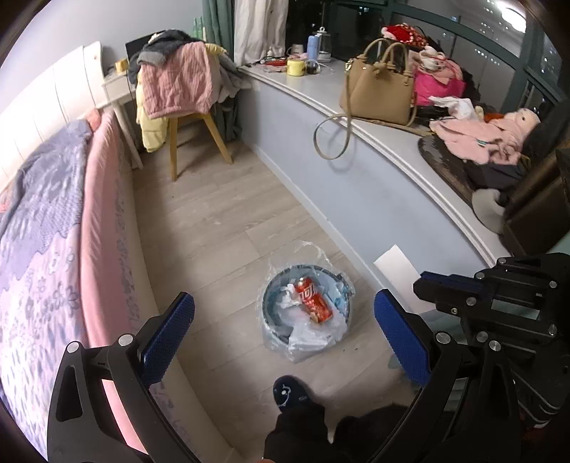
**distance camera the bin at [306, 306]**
I'd say 61.7 cm.

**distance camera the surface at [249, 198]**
I'd say 122.2 cm.

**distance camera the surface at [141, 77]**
I'd say 60.3 cm.

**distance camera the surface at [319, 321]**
I'd say 57.9 cm.

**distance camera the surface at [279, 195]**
I'd say 124.3 cm.

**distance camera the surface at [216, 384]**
I'd say 70.1 cm.

